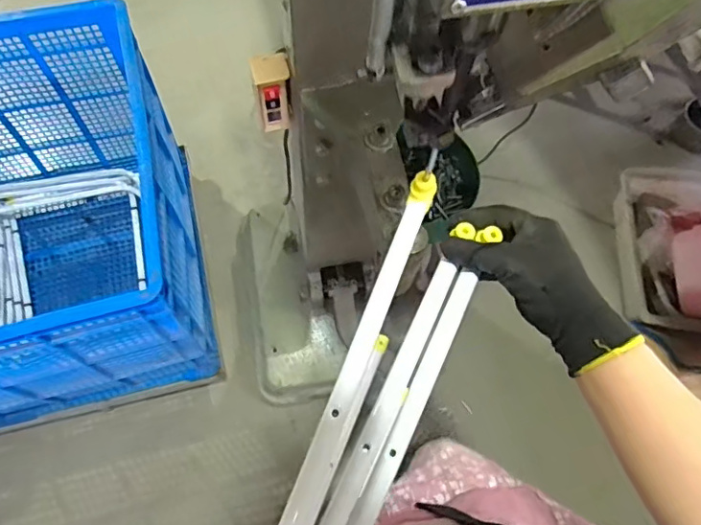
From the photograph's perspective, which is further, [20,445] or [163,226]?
[20,445]

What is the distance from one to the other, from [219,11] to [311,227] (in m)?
1.248

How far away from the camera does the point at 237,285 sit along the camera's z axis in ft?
4.809

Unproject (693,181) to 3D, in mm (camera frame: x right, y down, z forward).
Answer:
(1023, -243, 1663)

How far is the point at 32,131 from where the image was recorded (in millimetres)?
1291

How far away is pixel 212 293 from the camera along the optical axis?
145.3 cm

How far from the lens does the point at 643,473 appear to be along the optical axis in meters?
0.374

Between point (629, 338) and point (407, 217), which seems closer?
point (629, 338)

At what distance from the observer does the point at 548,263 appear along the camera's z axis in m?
0.415

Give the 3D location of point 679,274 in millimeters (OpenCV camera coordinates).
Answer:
(872, 31, 1482)

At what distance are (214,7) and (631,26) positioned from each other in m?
1.971

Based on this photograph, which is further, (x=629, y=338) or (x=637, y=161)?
(x=637, y=161)

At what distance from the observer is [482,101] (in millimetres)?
343

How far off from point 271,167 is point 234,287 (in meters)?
0.450

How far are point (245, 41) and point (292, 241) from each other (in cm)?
98.7

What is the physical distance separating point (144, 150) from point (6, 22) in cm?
45.5

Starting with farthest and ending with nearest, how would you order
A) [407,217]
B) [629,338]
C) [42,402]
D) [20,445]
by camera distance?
[20,445] > [42,402] > [407,217] > [629,338]

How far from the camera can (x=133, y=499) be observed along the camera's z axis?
1302 mm

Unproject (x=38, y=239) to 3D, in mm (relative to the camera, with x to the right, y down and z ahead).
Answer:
(-846, -64, 1417)

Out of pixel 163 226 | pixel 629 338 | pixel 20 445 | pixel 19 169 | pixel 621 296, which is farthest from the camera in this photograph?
pixel 621 296

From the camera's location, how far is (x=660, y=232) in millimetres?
1473

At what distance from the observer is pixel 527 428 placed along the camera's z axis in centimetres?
132.8

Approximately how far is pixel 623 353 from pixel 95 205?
1.425 meters
